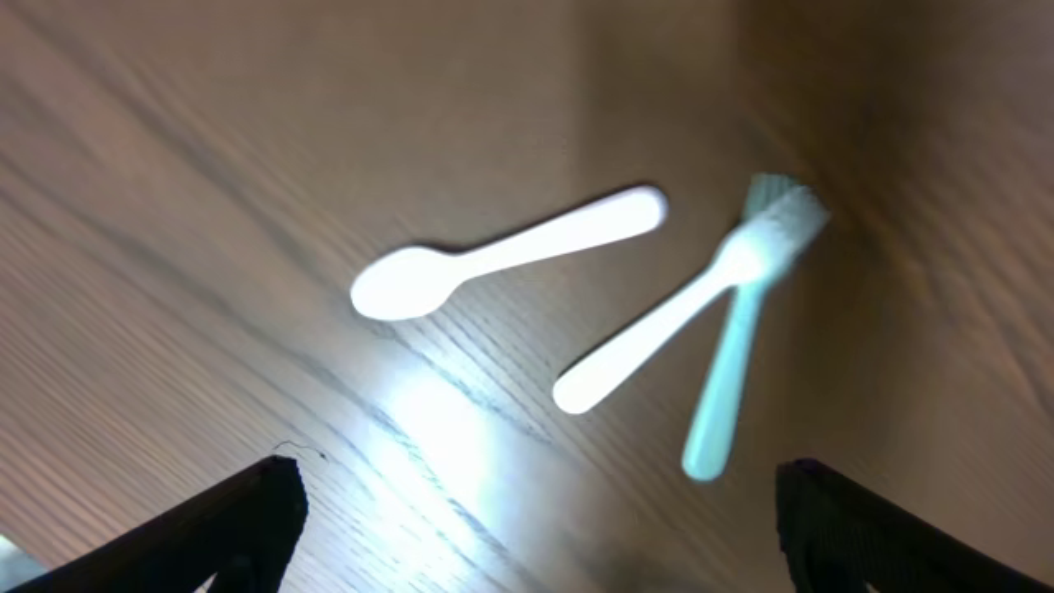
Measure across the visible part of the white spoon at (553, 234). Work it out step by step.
Real span ≈ 16.8 cm
Opposite edges: (352, 301), (665, 197)
Span in pixels = √((665 - 352)² + (301 - 197)²) = 330 px
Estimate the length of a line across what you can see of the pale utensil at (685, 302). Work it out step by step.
Real span ≈ 16.3 cm
Opposite edges: (555, 398), (819, 204)
Span in pixels = √((819 - 555)² + (398 - 204)²) = 328 px
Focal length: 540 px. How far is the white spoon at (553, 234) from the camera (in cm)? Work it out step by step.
Distance from the camera = focal length × real span / span in pixels = 540 × 16.8 / 330 = 27.5 cm
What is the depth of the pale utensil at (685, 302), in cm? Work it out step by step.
Distance from the camera = focal length × real span / span in pixels = 540 × 16.3 / 328 = 26.8 cm
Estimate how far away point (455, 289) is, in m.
0.28
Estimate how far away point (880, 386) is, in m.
0.27
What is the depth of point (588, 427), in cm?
28.4
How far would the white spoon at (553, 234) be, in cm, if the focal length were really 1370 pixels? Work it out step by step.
Distance from the camera = focal length × real span / span in pixels = 1370 × 16.8 / 330 = 69.7 cm
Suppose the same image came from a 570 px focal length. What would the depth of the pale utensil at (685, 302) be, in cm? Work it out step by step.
Distance from the camera = focal length × real span / span in pixels = 570 × 16.3 / 328 = 28.3 cm
